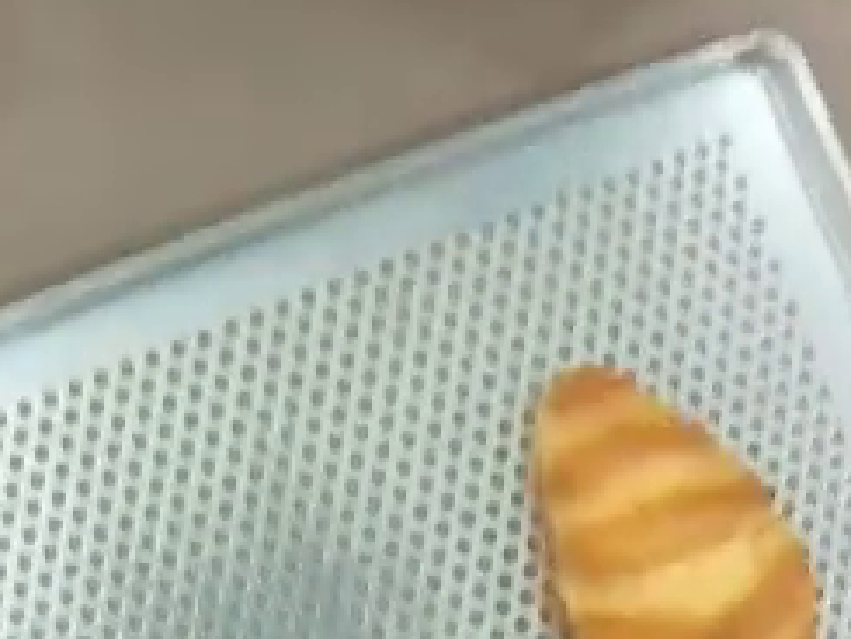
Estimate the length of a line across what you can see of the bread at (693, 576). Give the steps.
Actual size ~ 7.0 cm
Edge pixels: (554, 597), (805, 561)
Apparent size = sqrt((805 - 554)**2 + (597 - 561)**2) = 254 px
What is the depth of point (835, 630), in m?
0.360
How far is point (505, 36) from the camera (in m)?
0.376
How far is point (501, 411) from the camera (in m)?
0.366
